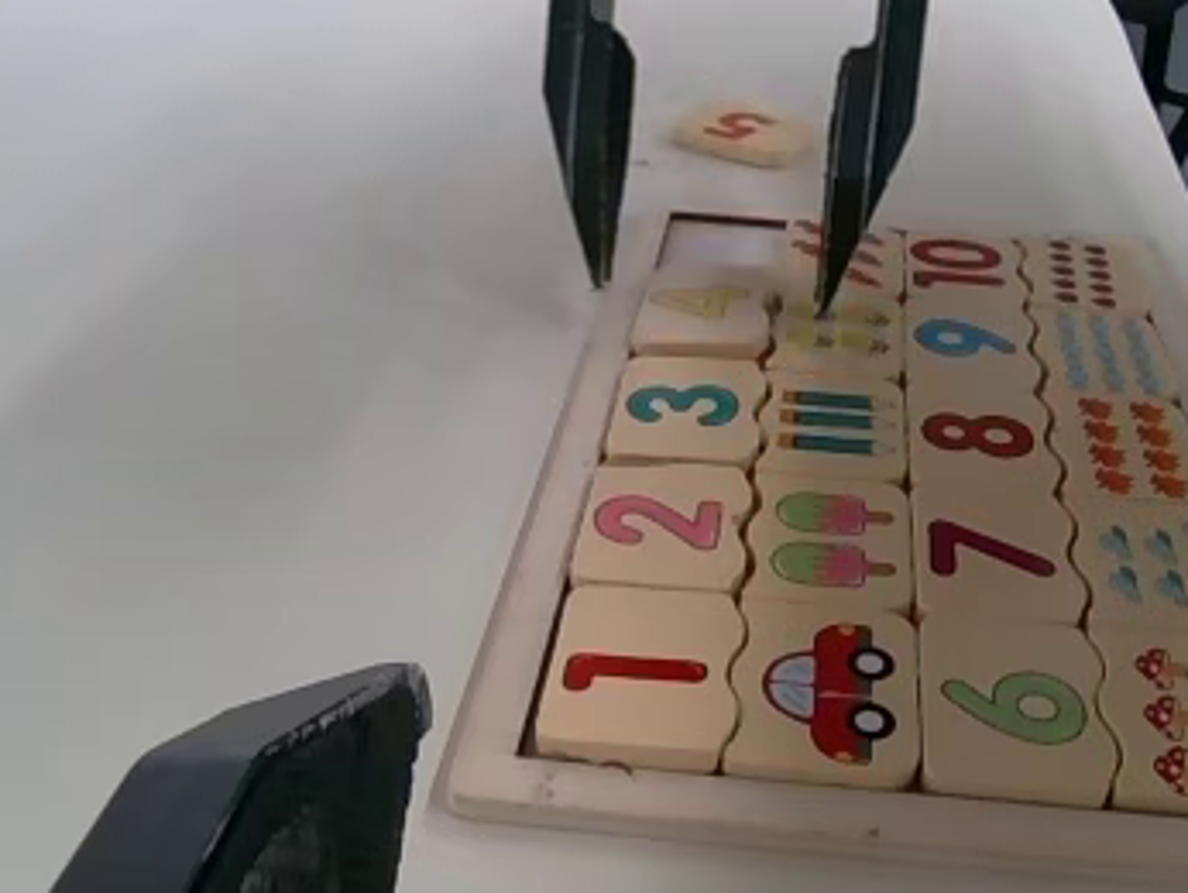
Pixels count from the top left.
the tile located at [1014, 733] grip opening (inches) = 1.1
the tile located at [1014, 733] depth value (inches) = 7.9
